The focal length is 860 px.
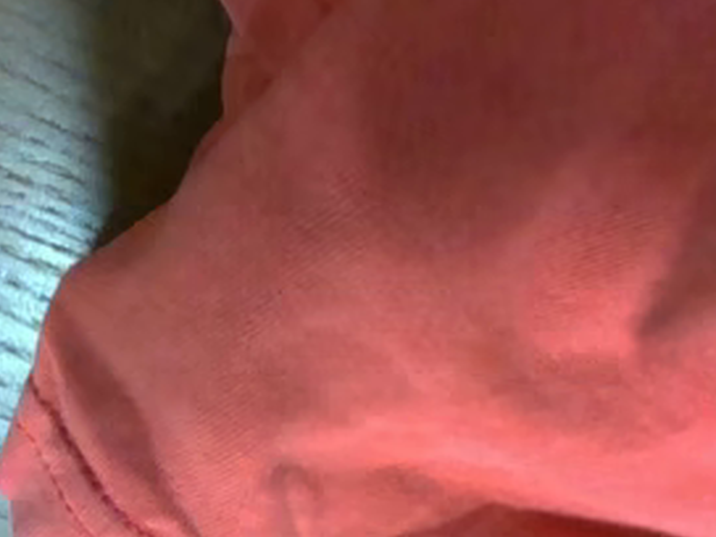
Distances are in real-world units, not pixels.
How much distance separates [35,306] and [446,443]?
0.073 m

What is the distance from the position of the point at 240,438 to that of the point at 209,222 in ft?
0.112

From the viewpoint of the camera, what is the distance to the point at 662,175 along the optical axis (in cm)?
12.6

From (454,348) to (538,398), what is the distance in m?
0.016

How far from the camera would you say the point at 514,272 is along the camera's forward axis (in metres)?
0.126

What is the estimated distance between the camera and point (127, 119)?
5.29 inches

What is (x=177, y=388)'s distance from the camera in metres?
0.129

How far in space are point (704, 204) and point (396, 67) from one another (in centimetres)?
4.8

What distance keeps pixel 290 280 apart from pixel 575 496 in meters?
0.062

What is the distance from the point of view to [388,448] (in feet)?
0.449

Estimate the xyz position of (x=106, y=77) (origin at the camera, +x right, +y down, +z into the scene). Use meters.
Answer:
(-0.039, -0.029, 0.132)

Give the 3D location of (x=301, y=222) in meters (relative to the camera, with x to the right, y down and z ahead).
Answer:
(-0.008, -0.006, 0.123)

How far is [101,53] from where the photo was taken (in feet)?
0.429

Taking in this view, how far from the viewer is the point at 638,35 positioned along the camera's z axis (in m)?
0.122

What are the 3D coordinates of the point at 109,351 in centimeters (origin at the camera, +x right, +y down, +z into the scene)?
(-3.8, 1.3, 12.9)

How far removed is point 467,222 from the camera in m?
0.124

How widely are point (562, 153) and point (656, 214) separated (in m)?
0.017

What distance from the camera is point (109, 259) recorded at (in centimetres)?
12.9

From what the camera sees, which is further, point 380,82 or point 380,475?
point 380,475
